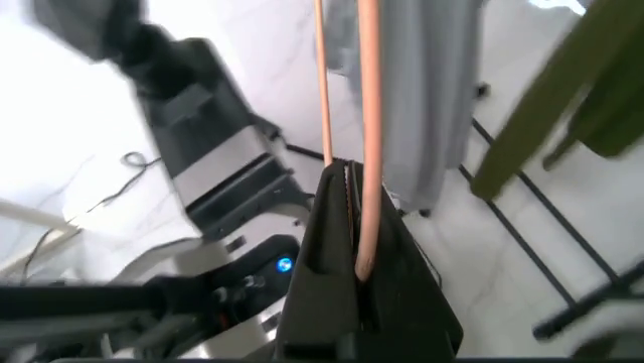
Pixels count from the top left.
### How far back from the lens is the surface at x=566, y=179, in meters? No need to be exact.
It's about 1.04 meters away.

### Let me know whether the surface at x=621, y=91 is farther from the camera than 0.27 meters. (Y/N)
Y

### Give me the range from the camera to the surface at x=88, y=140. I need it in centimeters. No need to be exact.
The depth is 138 centimeters.

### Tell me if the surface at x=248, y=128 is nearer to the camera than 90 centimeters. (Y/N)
Y

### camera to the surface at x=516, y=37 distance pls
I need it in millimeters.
Around 1258 millimeters.

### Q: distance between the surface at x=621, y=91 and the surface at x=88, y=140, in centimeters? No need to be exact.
Roughly 170 centimeters.

